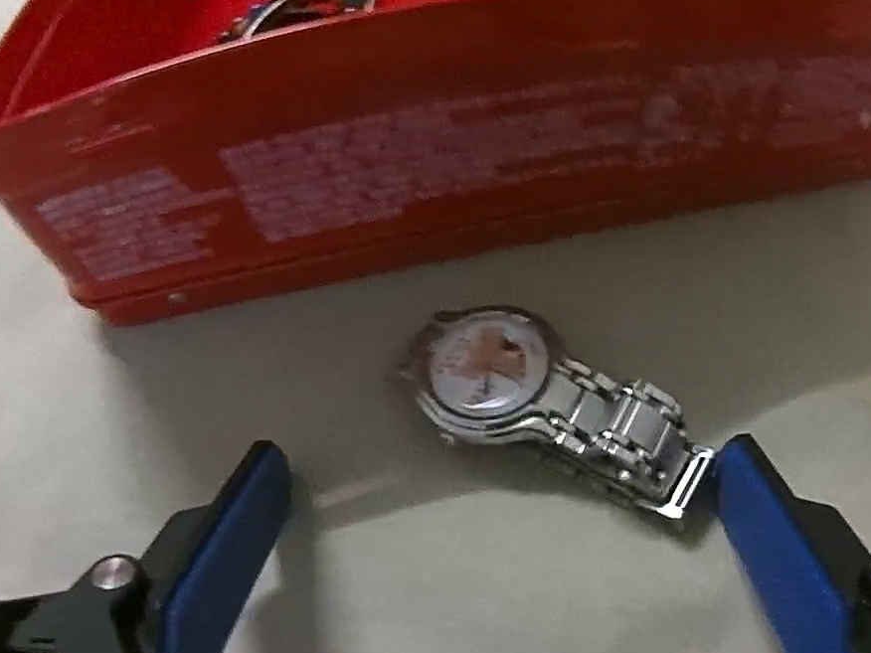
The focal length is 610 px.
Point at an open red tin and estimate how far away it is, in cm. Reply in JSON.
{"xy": [463, 140], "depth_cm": 11.4}
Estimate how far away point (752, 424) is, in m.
0.12
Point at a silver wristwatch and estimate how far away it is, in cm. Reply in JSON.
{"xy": [553, 413], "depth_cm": 11.1}
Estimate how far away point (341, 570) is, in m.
0.10
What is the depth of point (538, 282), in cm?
14.0
